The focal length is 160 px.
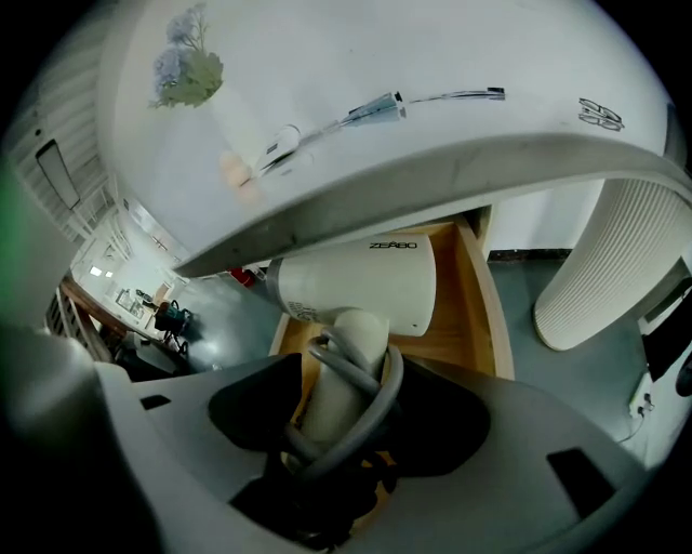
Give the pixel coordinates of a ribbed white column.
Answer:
(604, 271)

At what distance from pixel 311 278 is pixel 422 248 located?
0.063 metres

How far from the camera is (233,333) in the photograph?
3.789 feet

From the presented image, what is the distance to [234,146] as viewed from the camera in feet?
0.709

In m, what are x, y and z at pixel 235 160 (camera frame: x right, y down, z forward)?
(-0.149, -0.157, 0.171)

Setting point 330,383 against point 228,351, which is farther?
point 228,351

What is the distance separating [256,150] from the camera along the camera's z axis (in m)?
0.232

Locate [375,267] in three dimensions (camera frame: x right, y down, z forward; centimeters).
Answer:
(1.6, -0.4, 8.2)

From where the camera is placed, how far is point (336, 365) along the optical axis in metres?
0.070

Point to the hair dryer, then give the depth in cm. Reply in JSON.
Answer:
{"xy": [357, 284], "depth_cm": 8.5}

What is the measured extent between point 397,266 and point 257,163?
15.6 centimetres

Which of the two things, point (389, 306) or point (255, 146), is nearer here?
point (389, 306)

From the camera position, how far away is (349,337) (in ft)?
0.261

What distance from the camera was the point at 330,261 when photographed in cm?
9.1

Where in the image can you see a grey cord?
[376,387]

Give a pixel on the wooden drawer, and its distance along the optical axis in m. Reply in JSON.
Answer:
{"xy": [481, 298], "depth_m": 0.113}

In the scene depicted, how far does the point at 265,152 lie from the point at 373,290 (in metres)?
0.164

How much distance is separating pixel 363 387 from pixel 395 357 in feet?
0.076

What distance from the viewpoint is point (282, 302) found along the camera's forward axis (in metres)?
0.102

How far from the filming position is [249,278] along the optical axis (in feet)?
4.589

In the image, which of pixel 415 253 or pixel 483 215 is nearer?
pixel 415 253
